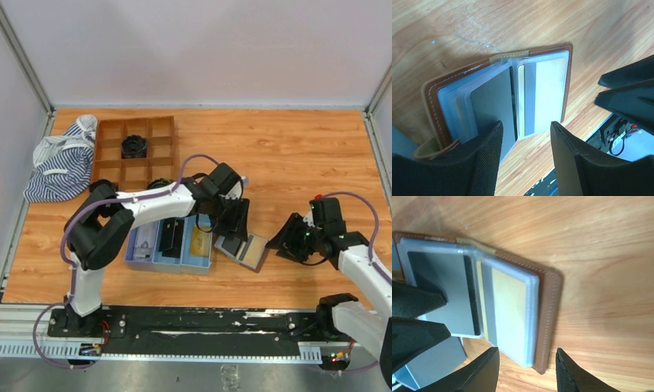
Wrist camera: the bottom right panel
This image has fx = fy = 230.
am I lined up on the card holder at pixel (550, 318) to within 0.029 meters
Yep

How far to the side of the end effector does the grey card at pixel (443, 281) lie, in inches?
2.9 inches to the left

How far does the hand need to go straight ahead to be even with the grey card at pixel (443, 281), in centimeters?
Roughly 7.5 centimeters

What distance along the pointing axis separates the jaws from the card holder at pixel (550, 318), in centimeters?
Roughly 3.4 centimeters

